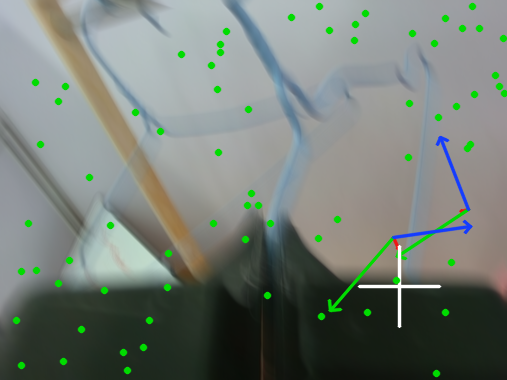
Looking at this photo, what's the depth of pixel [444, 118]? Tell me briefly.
From where the picture was taken, pixel [444, 118] is about 16.0 in away.

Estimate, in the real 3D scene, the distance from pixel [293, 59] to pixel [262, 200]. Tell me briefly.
From pixel [293, 59] to pixel [262, 200] it is 10.5 in.

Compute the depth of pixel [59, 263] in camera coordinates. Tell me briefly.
Pixel [59, 263] sits 35.2 in from the camera.

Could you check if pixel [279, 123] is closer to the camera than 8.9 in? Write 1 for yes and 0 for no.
0

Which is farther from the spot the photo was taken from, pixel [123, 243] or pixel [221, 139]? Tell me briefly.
Looking at pixel [123, 243] and pixel [221, 139], the one further back is pixel [123, 243].

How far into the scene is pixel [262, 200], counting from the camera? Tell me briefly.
The distance from the camera to pixel [262, 200] is 24.6 in.

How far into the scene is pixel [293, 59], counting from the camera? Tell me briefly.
Looking through the camera, pixel [293, 59] is about 17.4 in away.

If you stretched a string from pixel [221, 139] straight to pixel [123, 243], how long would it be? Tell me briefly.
Going straight from pixel [221, 139] to pixel [123, 243] covers 12.1 in.

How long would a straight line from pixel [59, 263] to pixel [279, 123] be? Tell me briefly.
The segment joining pixel [59, 263] and pixel [279, 123] has a length of 28.2 in.

